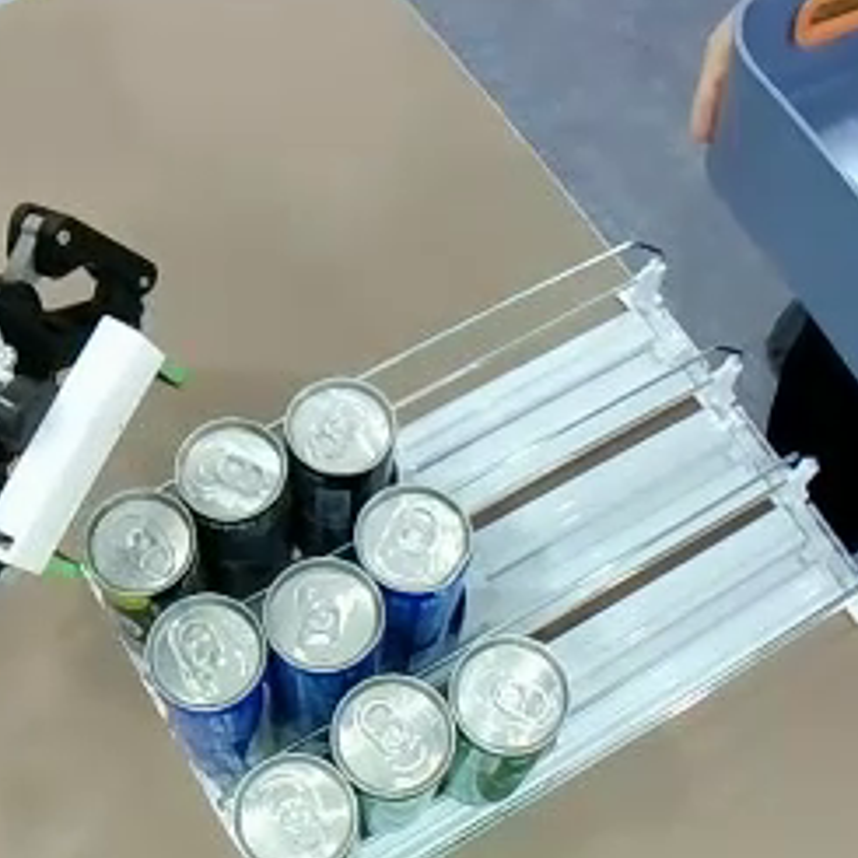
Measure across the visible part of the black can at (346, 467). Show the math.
Actual size: about 4.7 cm
Edges: (292, 467), (393, 467)
Size in the image = 393 - 292 = 101 px
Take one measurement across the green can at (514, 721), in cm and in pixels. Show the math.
Actual size: about 4.4 cm
Edges: (455, 719), (560, 723)
Size in the image = sqrt((560 - 455)^2 + (723 - 719)^2) = 105 px
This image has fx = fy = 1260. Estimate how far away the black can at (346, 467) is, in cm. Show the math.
Depth = focal length * actual size / size in the image = 1260 * 4.7 / 101 = 58.6 cm
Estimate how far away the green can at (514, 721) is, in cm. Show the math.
Depth = focal length * actual size / size in the image = 1260 * 4.4 / 105 = 52.8 cm
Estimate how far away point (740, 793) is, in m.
0.656
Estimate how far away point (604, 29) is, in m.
1.939
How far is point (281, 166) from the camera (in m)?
0.774
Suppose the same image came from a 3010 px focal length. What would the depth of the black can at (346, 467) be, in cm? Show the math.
Depth = focal length * actual size / size in the image = 3010 * 4.7 / 101 = 140.1 cm
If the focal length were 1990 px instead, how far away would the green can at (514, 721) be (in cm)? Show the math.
Depth = focal length * actual size / size in the image = 1990 * 4.4 / 105 = 83.4 cm
